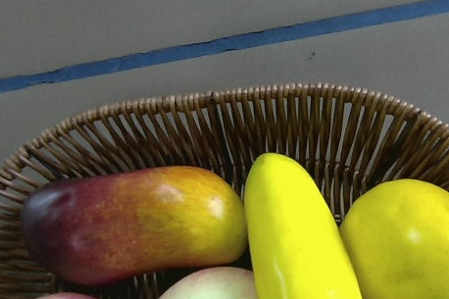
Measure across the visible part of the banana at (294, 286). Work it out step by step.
True span ≈ 4.1 cm
Edges: (257, 291), (356, 279)
Span in the image = √((356 − 257)² + (291 − 279)²) = 100 px
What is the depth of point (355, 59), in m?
0.279
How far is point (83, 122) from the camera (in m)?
0.247
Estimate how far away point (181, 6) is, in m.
0.299
